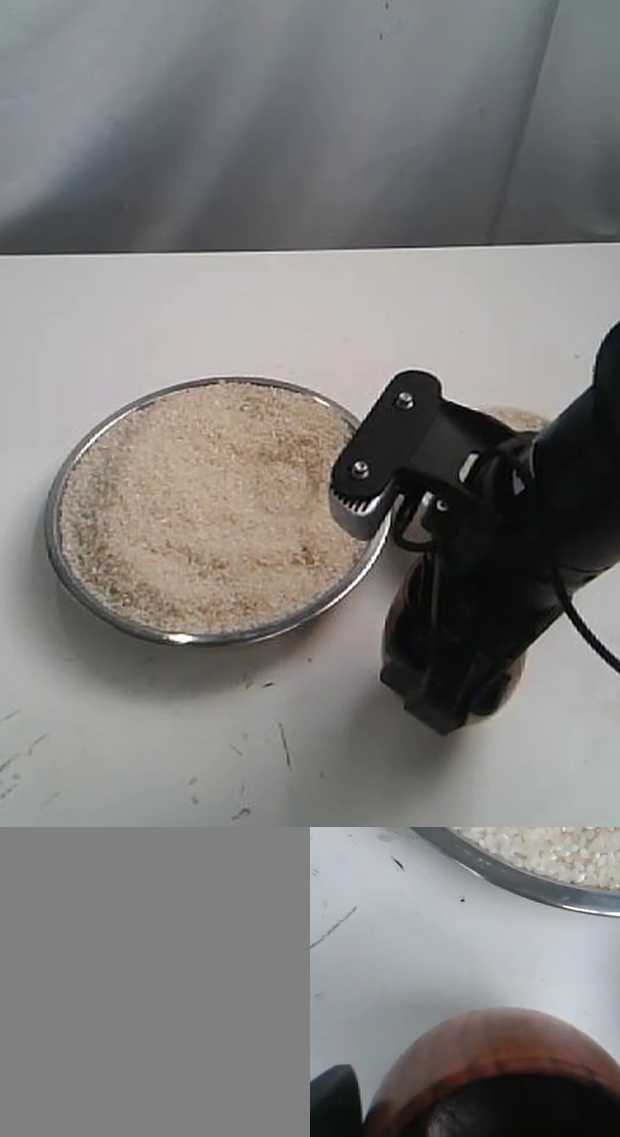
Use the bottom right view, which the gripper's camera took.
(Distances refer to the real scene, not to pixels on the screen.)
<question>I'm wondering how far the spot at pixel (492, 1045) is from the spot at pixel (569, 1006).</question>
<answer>9.6 centimeters</answer>
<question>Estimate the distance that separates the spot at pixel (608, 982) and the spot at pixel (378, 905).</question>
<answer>9.5 centimeters</answer>
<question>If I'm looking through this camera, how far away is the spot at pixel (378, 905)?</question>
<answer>19.0 centimeters</answer>
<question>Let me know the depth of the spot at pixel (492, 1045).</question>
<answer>9.8 centimeters</answer>
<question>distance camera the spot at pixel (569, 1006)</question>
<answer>18.7 centimeters</answer>
